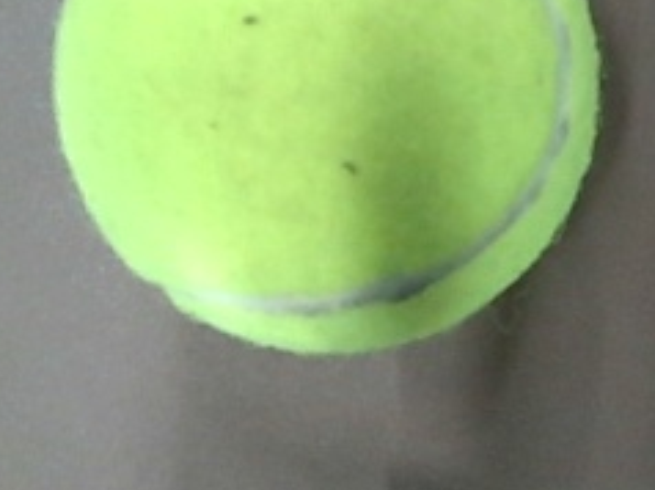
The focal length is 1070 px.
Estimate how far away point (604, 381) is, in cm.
16.3
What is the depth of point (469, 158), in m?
0.114
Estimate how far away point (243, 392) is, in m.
0.164
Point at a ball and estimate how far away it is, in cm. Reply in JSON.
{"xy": [326, 83], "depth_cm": 11.0}
